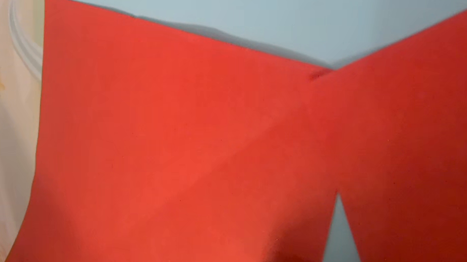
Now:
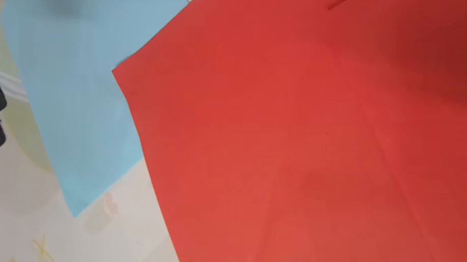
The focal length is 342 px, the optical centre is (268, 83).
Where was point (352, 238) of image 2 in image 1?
out of view
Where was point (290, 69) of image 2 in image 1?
out of view
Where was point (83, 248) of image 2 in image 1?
out of view
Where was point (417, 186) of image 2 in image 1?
out of view
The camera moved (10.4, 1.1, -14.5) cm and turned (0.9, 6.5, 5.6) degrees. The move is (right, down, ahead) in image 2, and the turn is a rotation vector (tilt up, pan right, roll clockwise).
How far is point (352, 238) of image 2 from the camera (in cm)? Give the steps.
Same point in image 1: out of view, so can't triangulate
Estimated depth ≈ 16.2 cm
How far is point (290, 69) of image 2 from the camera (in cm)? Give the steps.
Same point in image 1: out of view, so can't triangulate
Estimated depth ≈ 17.2 cm
